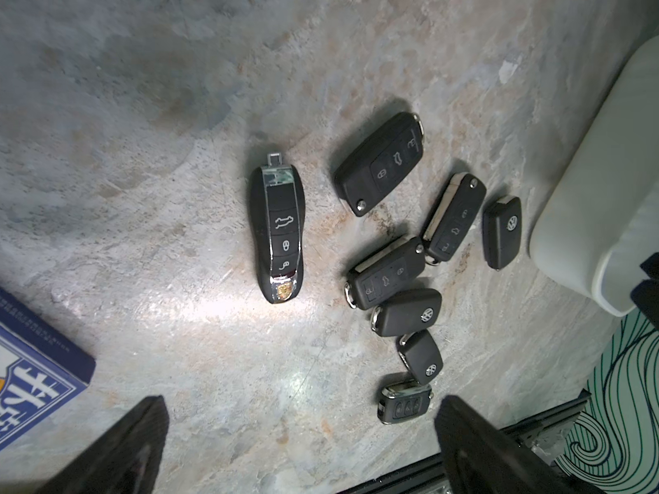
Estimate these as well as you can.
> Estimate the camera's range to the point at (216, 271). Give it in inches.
6.1
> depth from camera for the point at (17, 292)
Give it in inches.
4.3
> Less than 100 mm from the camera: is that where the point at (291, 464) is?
no
